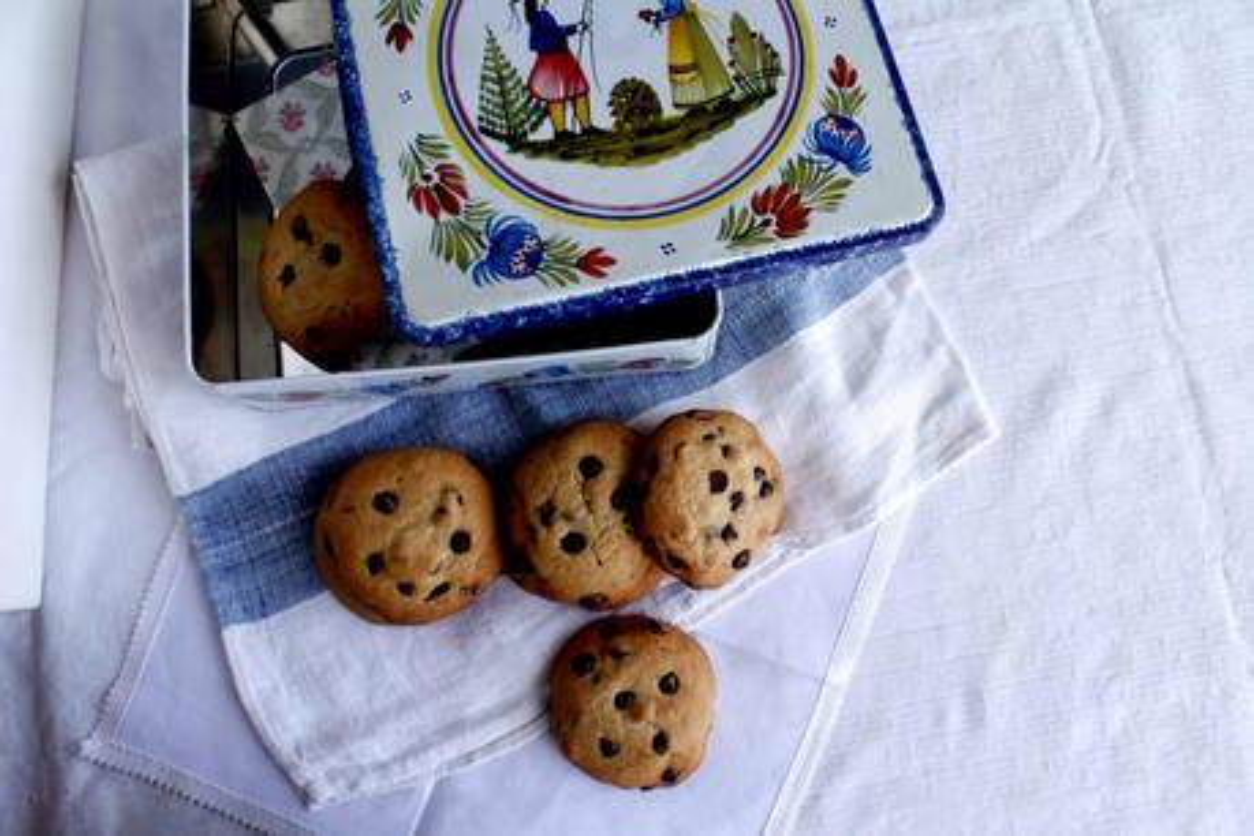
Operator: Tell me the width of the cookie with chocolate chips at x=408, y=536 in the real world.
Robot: 7.0 centimeters
